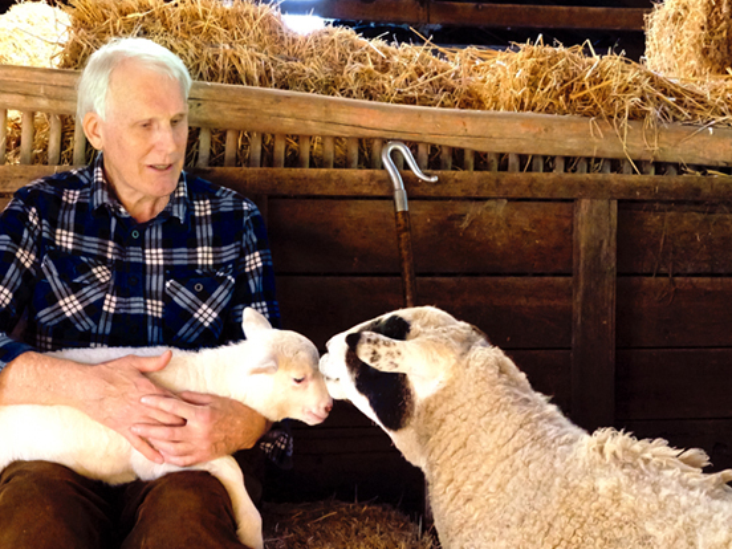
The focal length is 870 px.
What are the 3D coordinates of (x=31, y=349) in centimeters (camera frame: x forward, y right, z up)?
(255, -99, -22)

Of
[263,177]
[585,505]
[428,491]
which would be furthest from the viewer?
[263,177]

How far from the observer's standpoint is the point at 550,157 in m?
3.69

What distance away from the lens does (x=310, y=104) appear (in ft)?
11.2

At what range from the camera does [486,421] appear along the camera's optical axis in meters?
2.46

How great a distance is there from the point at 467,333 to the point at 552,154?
4.43ft

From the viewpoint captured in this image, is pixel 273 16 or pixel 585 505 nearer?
pixel 585 505

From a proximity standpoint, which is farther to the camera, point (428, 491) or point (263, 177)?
point (263, 177)

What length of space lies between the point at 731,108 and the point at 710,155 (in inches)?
12.1

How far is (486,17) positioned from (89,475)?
21.6ft

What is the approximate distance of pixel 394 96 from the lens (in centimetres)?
361

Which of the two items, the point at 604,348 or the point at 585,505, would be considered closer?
the point at 585,505

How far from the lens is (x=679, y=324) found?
3735 mm

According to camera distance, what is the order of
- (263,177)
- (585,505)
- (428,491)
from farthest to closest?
1. (263,177)
2. (428,491)
3. (585,505)

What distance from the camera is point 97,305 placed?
290cm

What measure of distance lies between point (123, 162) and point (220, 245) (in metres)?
0.43

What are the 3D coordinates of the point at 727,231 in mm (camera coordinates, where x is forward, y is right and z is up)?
(3758, 1567, 187)

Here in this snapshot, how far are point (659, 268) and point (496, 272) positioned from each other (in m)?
0.73

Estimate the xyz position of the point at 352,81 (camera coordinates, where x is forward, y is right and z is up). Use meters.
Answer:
(3.60, -0.06, 0.81)

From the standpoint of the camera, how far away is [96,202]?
9.52ft

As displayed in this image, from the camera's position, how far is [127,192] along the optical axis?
9.67 ft

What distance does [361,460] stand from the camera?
11.7 ft

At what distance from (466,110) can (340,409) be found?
133 centimetres
